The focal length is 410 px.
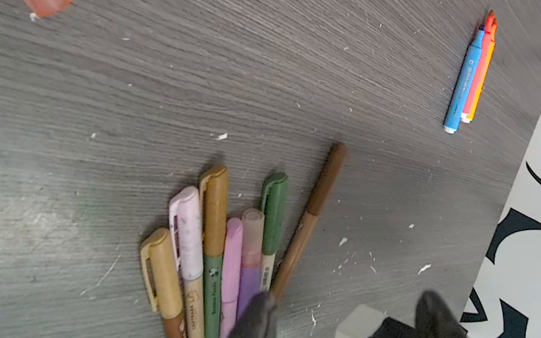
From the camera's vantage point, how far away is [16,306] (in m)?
0.230

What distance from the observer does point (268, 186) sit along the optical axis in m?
0.298

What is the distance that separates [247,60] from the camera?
25.0cm

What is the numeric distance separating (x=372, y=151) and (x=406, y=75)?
0.075m

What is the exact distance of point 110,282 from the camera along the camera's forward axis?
10.17 inches

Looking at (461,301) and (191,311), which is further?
(461,301)

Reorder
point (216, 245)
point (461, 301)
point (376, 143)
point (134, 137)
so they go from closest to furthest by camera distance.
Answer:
point (134, 137), point (216, 245), point (376, 143), point (461, 301)

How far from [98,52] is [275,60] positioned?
0.105 meters

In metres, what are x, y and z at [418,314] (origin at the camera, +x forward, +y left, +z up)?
(0.096, -0.035, -0.031)

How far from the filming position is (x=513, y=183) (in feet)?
2.608

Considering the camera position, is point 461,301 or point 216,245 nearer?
point 216,245

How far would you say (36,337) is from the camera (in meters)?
0.244

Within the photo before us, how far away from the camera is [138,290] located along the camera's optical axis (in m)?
0.273

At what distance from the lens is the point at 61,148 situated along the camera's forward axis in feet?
0.684

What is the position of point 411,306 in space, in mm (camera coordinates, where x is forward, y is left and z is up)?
(584, -202, -176)

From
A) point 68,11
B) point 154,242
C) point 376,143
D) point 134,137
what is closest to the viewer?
point 68,11

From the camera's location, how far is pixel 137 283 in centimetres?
27.0

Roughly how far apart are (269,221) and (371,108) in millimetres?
128

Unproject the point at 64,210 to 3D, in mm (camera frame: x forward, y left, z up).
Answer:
(223, 97, -16)

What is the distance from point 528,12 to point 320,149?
0.416 meters

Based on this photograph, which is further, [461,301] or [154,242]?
[461,301]

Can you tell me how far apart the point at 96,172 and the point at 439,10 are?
320mm

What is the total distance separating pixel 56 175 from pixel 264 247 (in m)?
0.150
